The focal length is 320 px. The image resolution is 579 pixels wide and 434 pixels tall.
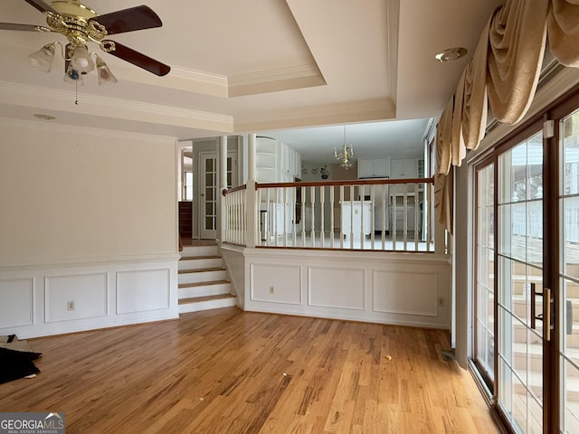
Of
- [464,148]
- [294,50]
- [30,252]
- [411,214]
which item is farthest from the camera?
[411,214]

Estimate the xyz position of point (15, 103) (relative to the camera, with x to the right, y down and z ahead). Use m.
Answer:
(-2.56, -1.06, 3.04)

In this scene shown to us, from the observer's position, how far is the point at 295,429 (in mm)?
2102

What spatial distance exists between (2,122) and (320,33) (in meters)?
3.60

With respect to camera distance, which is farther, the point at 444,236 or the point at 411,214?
the point at 411,214

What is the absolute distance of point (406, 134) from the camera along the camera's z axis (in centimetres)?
708

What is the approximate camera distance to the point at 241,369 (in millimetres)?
2941

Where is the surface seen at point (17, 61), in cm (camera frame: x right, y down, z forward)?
(-216, -123, 259)

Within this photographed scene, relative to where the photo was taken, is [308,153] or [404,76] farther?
[308,153]

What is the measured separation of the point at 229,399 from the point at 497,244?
226 cm

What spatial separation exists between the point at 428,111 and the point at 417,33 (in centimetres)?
164

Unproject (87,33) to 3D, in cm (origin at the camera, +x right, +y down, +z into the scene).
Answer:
(-123, -112, 198)

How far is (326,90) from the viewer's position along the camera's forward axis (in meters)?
3.26

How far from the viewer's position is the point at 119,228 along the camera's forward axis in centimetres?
418

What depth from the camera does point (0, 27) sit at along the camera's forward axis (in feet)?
5.89

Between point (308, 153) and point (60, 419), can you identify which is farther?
point (308, 153)

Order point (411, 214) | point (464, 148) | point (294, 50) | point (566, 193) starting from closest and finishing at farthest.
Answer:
point (566, 193), point (464, 148), point (294, 50), point (411, 214)

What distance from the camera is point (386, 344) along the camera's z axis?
350cm

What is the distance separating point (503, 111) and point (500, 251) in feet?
4.25

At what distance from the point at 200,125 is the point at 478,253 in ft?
10.8

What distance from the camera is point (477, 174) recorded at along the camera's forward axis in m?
2.87

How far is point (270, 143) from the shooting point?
7.64 m

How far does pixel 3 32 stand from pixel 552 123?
143 inches
